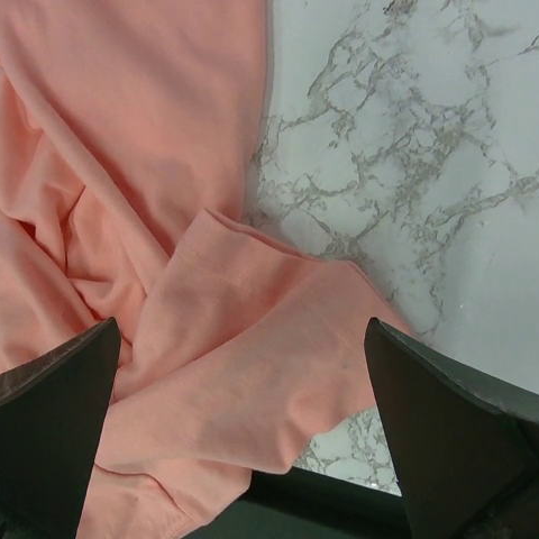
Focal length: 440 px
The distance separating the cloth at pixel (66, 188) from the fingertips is 0.142 m.
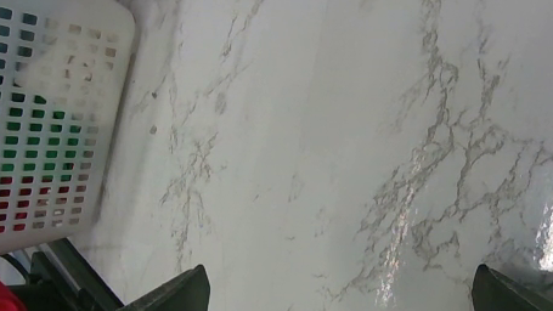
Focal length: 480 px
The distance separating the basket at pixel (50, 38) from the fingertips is 0.285 m.
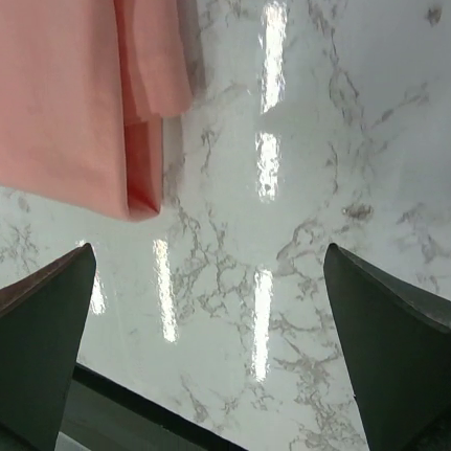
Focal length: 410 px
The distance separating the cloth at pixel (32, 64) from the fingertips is 0.129 m.
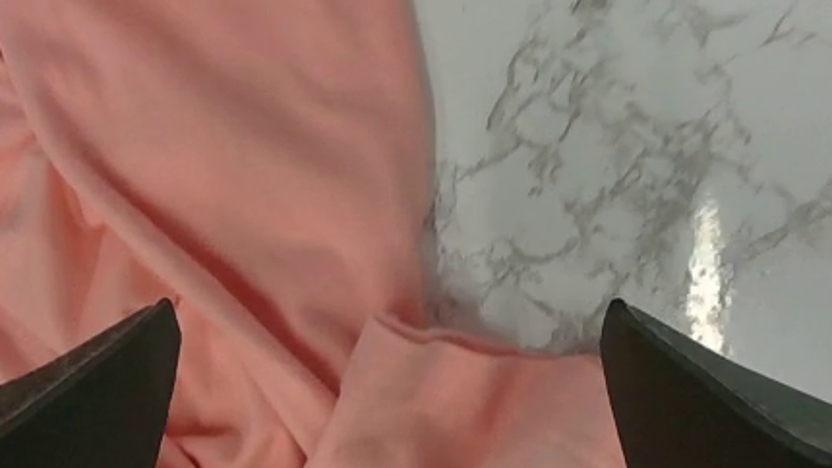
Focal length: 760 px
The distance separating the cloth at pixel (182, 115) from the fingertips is 0.143 m.
